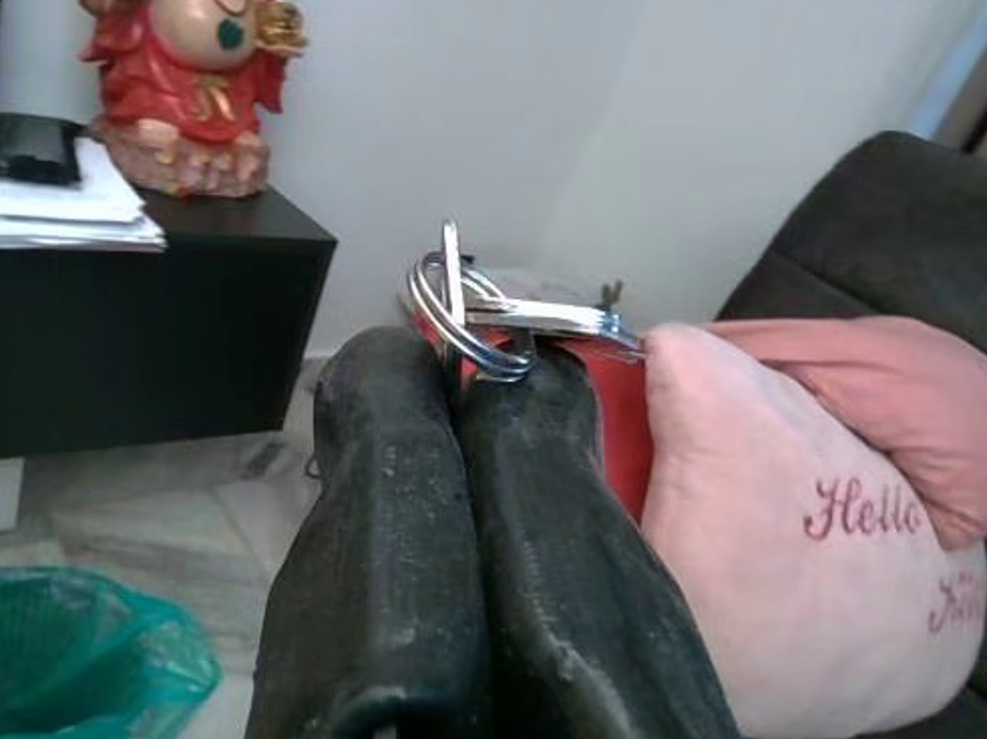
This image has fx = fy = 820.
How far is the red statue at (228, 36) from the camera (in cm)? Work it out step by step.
Actual size ~ 29.5 cm
Edge pixels: (91, 36), (302, 36)
Size in pixels = 302 - 91 = 211 px
Depth = focal length * actual size / size in pixels = 820 * 29.5 / 211 = 114.6 cm
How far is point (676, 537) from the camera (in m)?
0.703
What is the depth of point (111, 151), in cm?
115.3
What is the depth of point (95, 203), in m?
0.954
